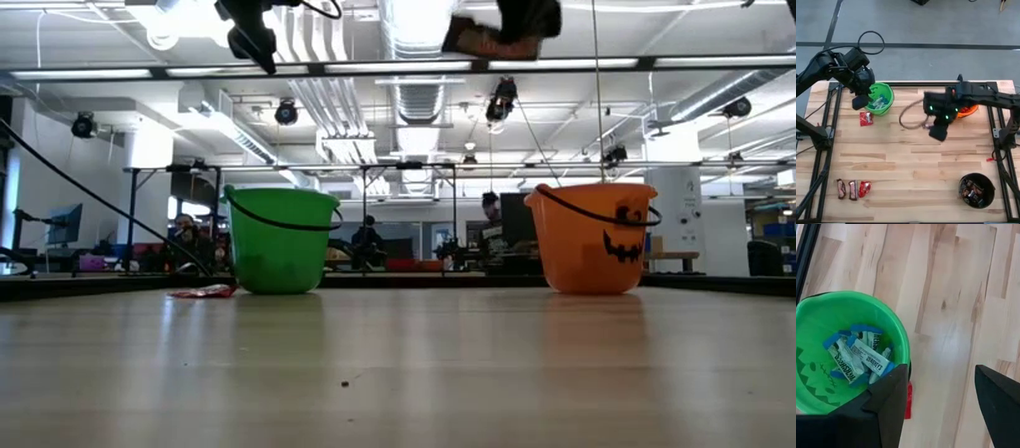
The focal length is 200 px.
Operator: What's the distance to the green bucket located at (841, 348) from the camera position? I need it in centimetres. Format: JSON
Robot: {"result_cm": 32}
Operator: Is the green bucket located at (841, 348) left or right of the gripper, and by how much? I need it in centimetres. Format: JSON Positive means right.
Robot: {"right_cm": -14}
